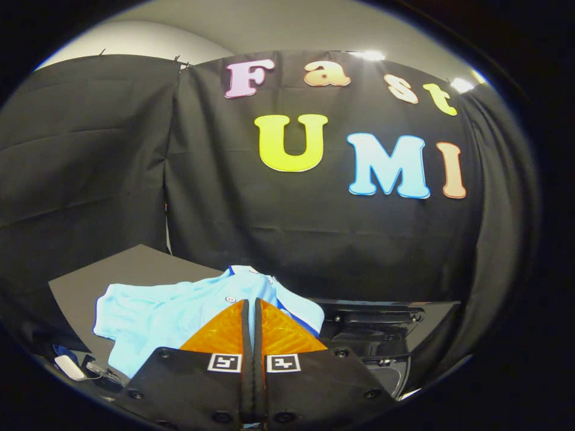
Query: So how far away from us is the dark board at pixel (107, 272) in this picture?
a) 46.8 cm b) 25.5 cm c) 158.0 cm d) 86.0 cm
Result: b
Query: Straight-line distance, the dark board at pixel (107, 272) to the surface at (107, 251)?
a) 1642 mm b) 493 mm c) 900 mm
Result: b
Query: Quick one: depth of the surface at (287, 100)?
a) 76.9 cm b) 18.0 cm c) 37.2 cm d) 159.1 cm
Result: a
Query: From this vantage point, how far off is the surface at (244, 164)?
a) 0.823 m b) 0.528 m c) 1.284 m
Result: a
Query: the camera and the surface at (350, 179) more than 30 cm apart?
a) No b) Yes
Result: b
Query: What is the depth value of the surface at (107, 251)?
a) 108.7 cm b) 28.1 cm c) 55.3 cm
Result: c
